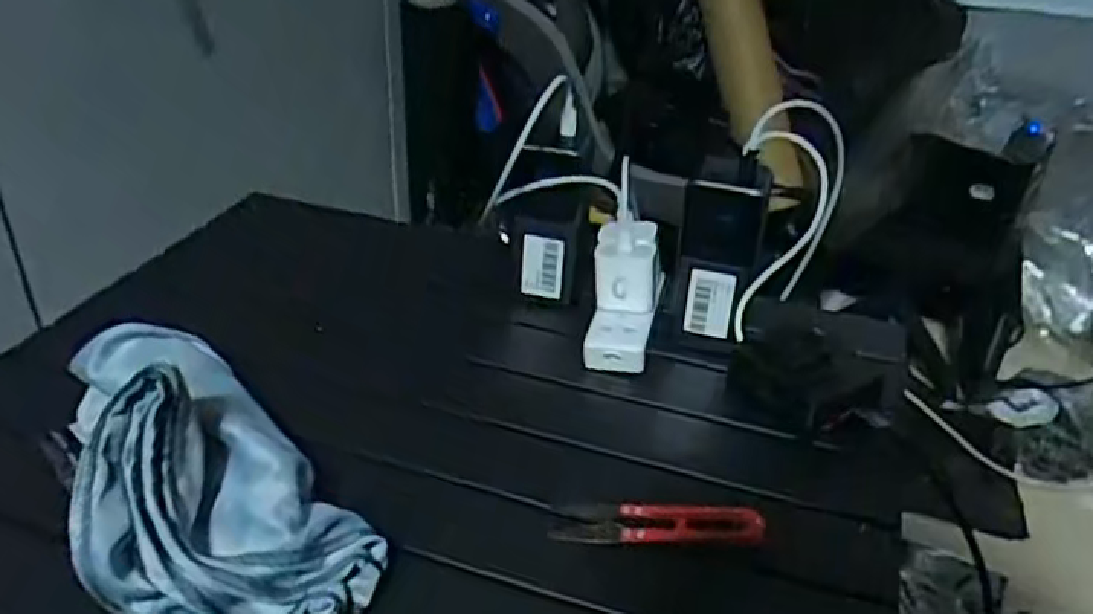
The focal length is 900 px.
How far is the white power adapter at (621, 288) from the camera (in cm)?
63.9
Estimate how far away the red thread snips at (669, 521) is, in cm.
49.9
